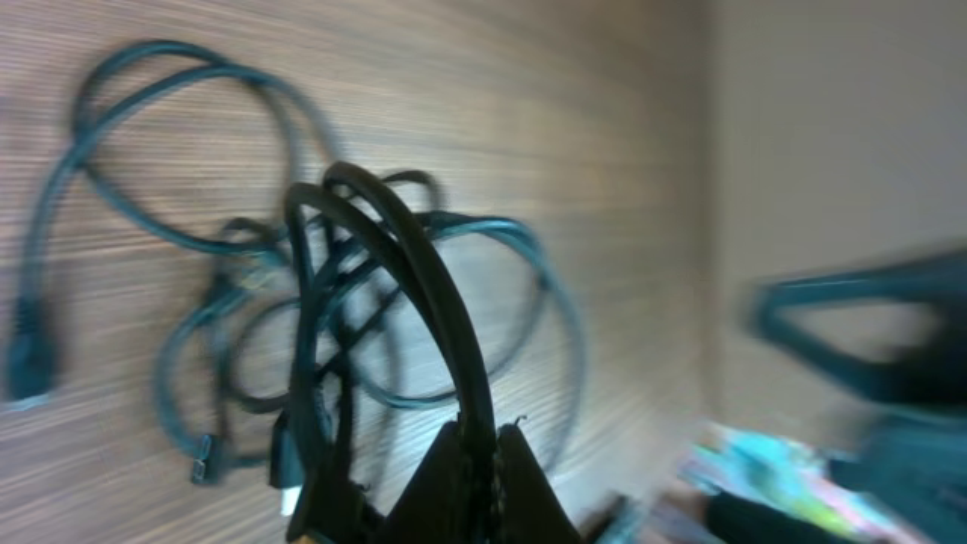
Prompt: How far must the fingertips go to be at the small plug @ 32,354?
Response: 19.1 centimetres

